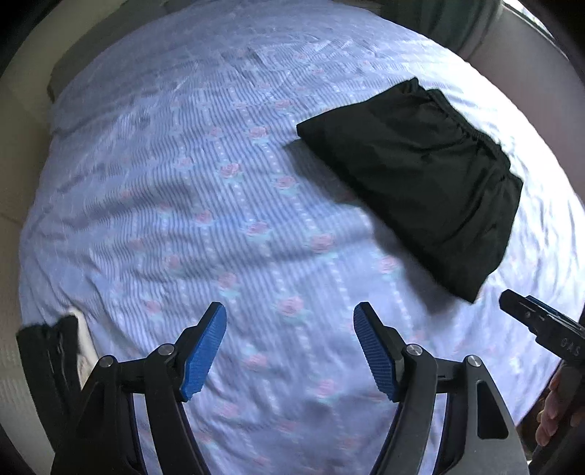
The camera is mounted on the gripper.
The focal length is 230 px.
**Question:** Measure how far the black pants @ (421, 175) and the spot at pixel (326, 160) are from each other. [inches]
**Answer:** Approximately 4.4 in.

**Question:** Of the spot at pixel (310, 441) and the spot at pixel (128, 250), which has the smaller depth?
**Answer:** The spot at pixel (310, 441), I think.

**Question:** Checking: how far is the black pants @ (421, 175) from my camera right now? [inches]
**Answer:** Roughly 8.5 in from the viewpoint.

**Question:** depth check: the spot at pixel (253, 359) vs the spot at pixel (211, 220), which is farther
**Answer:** The spot at pixel (211, 220), by depth.

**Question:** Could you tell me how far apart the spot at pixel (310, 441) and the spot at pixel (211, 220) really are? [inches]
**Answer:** The distance is about 10.4 in.

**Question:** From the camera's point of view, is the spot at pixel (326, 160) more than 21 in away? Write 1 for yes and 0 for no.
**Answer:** 0

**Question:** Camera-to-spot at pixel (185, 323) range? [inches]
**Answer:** 8.1 in, roughly.

